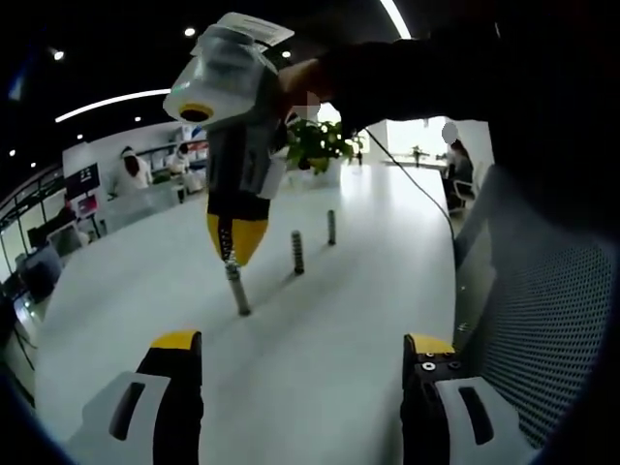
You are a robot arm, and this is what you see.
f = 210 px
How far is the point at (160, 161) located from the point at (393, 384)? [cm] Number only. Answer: 495.0
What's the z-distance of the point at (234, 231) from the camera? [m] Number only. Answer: 0.168
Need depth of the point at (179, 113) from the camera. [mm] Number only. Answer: 107
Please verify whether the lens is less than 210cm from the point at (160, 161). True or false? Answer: False
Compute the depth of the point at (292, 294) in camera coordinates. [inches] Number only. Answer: 9.3
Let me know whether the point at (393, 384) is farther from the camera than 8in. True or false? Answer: False
